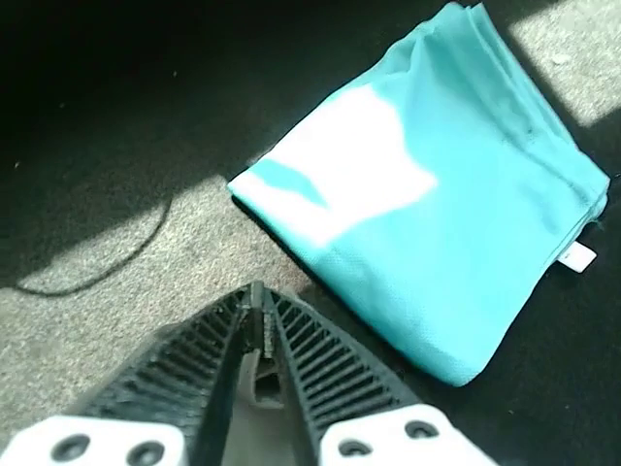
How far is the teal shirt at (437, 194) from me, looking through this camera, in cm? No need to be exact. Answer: 21 cm
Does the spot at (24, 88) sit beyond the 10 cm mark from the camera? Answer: Yes
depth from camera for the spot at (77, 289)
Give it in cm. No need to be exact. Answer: 19 cm
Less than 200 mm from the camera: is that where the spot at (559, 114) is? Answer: No
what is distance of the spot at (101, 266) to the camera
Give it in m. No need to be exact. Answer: 0.19 m
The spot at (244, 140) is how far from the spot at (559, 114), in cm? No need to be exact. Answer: 19 cm
